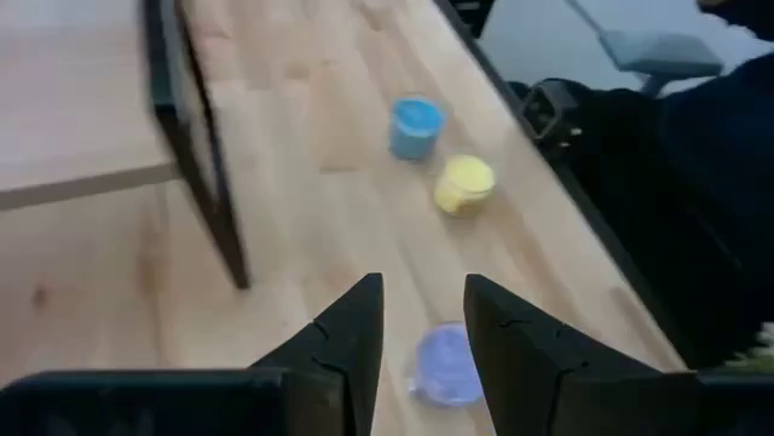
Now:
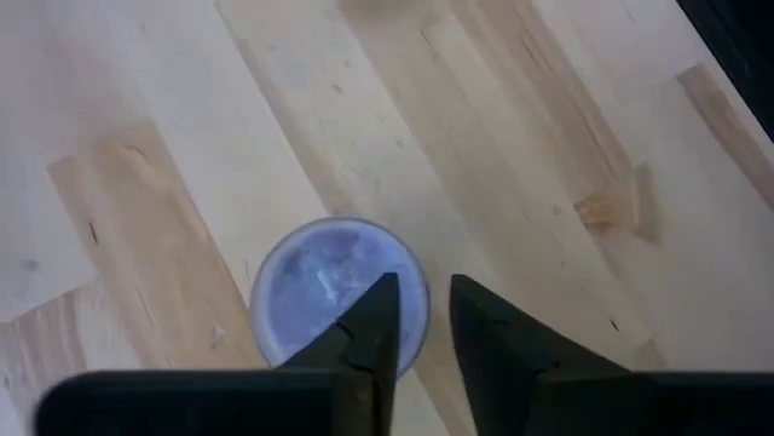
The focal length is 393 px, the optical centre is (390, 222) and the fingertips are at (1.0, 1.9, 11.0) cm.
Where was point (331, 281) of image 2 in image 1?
[451, 351]
